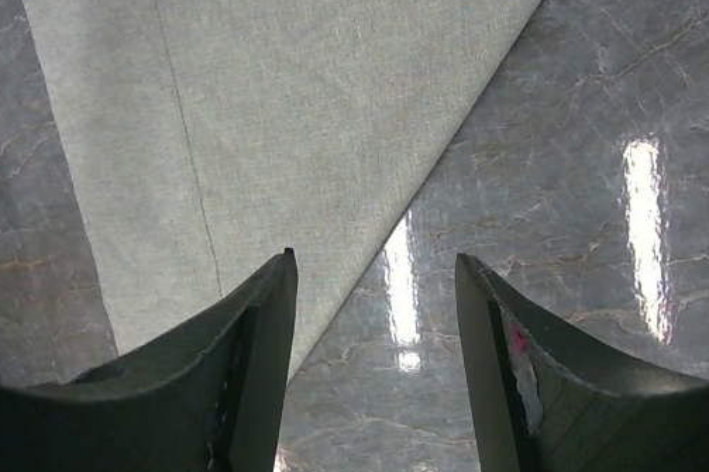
Please report the left/right offset of the cloth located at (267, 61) from the gripper. I need it in mm. A rough figure will do. Answer: For the fingers to line up with the cloth, the hand should shift 71 mm left.
Estimate how far from the lens the cloth is. I need it in mm. A rough figure will do. Answer: Judging by eye, the cloth is 355 mm from the camera.
